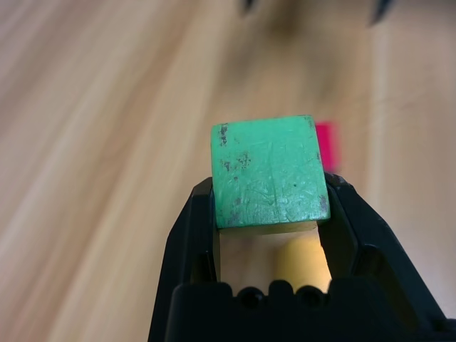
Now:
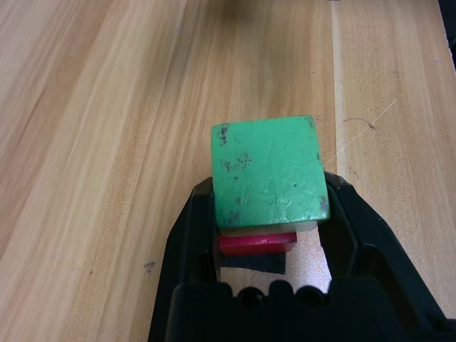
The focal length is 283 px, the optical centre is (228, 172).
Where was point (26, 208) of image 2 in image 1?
[138, 148]
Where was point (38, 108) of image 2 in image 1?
[146, 82]
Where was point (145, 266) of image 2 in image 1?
hidden
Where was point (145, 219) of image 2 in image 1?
hidden
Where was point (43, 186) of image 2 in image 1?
[150, 135]
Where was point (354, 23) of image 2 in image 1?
[401, 27]
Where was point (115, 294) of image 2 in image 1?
hidden
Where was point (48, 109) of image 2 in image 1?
[154, 83]
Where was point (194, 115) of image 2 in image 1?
[263, 91]
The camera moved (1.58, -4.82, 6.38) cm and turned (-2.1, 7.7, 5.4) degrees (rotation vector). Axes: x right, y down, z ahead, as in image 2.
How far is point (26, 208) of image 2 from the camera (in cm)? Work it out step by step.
Same point in image 1: (138, 148)
Lens distortion: small
Without the rotation = (138, 148) rotated by (2.1, -7.7, -5.4) degrees = (91, 147)
Shift in x = 91 - 26 = 65 px
Pixels from centre = 91 - 228 = -137 px
Depth = (focal length * move right - pixels from centre * move ahead) / shift = (283 * 1.58 - (-137) * 6.38) / 65 = (447.14 - (-874.06)) / 65 = 1321.2 / 65 = 20.3 cm
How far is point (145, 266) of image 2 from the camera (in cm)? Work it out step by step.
Same point in image 1: hidden, so can't triangulate
Depth by eye: about 17.3 cm
